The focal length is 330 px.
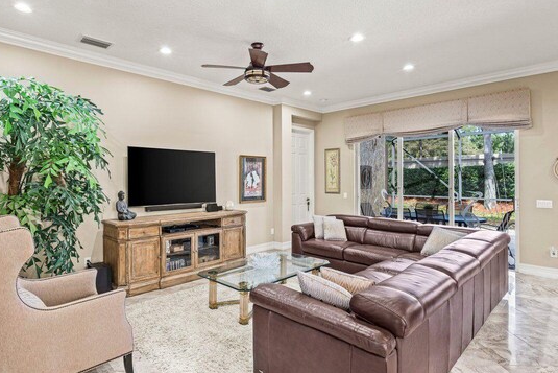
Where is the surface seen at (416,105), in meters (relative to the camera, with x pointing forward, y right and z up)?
(6.14, 2.47, 1.47)

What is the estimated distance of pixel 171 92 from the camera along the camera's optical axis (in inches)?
195

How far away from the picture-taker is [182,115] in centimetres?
509

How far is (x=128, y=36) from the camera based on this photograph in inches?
141

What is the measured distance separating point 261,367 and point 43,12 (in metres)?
3.69

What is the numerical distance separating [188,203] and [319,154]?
3532mm

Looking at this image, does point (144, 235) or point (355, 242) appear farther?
point (355, 242)

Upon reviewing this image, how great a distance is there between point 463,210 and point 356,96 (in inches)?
110

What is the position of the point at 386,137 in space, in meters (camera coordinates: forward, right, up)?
(6.76, 2.12, 0.98)

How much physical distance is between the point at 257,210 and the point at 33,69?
13.1 ft

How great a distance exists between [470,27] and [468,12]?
1.32 feet

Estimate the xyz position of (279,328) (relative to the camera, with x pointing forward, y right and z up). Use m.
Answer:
(2.09, -0.01, -0.88)

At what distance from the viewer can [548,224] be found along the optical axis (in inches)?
196

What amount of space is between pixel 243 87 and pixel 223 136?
0.92m

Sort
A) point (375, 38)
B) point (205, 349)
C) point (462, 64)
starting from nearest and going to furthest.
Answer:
1. point (205, 349)
2. point (375, 38)
3. point (462, 64)

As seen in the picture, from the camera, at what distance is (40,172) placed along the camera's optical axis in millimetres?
2792

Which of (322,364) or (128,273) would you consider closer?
(322,364)

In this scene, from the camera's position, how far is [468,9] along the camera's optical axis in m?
3.23

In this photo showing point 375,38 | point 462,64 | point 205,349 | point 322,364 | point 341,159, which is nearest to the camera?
point 322,364

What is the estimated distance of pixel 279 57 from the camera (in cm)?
434

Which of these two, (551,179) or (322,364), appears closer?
(322,364)

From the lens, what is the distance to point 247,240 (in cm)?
610

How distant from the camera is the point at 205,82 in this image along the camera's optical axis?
531 cm
